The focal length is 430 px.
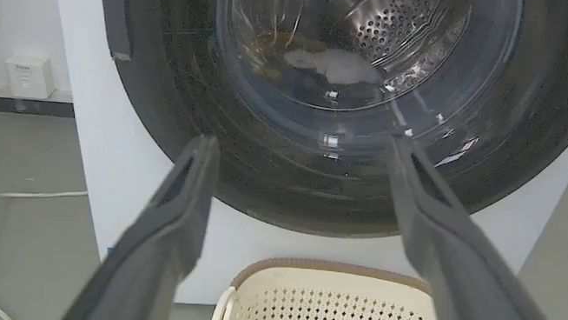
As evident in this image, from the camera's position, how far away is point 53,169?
37.65 inches

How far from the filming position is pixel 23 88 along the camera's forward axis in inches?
41.93

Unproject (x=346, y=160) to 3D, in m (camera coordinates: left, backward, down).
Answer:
(-0.072, -0.490, 0.001)

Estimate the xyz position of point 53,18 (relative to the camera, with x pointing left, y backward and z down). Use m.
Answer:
(0.530, -0.968, -0.323)

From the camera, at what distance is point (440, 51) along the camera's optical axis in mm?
467

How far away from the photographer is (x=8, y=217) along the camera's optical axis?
2.734 feet

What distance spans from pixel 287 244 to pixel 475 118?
29.7cm

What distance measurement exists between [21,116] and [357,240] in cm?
97.5

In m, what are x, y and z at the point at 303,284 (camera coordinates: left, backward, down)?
(-0.027, -0.610, 0.173)

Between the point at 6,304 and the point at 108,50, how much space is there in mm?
489

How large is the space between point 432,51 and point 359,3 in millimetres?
103

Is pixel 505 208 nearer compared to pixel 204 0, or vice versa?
pixel 204 0

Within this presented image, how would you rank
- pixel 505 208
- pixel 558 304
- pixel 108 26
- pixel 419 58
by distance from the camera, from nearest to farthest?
pixel 108 26, pixel 419 58, pixel 505 208, pixel 558 304

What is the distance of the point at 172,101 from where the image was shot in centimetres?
43.7

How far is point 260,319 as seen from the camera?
63.5cm

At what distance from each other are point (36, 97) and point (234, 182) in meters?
0.844

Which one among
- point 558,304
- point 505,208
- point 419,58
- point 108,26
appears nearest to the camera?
point 108,26

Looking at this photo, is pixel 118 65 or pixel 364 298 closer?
pixel 118 65

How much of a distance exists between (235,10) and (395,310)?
1.501 ft

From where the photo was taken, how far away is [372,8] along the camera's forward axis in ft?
1.474

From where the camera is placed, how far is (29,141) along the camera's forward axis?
1.038 meters

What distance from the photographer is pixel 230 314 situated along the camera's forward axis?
543 mm

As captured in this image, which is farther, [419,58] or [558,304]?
[558,304]
